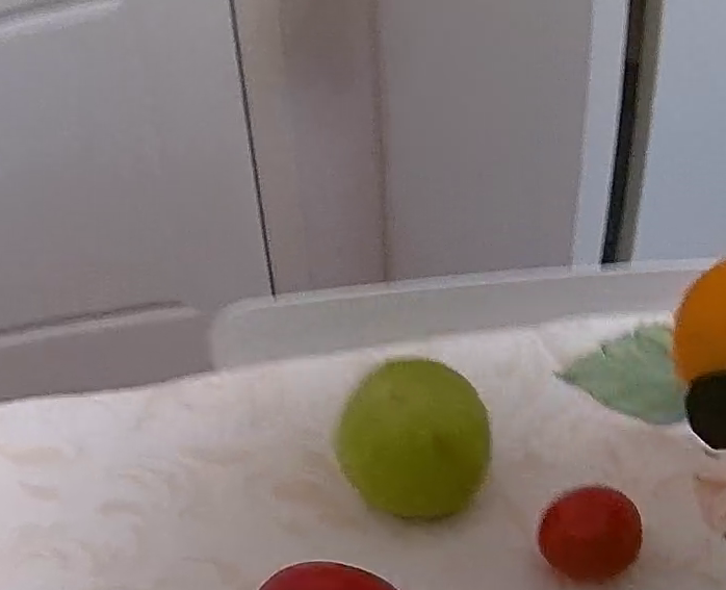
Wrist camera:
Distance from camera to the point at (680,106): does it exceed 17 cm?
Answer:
yes
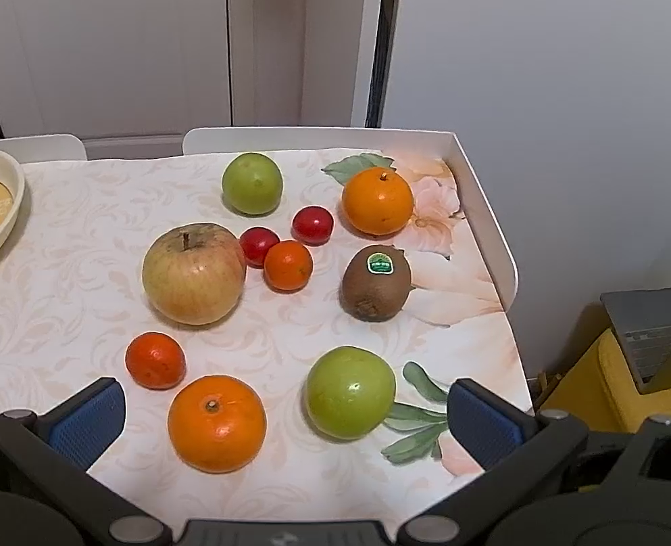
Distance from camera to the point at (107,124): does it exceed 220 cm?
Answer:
no
